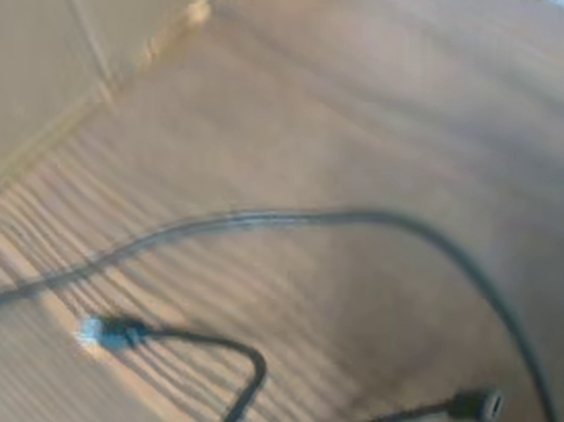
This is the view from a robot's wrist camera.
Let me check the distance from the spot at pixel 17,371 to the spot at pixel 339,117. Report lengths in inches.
8.8

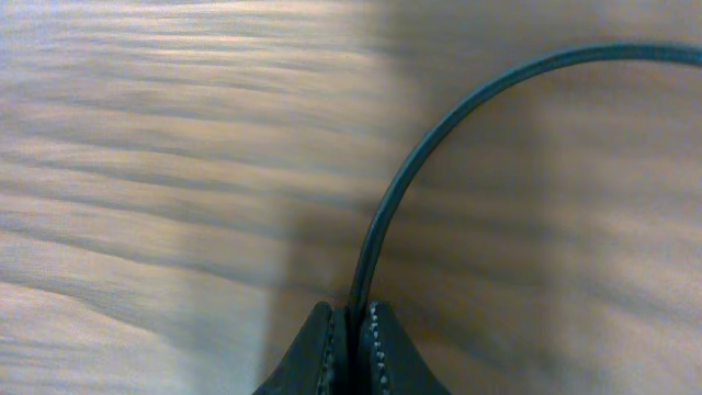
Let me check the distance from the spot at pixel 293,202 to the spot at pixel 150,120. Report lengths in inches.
2.2

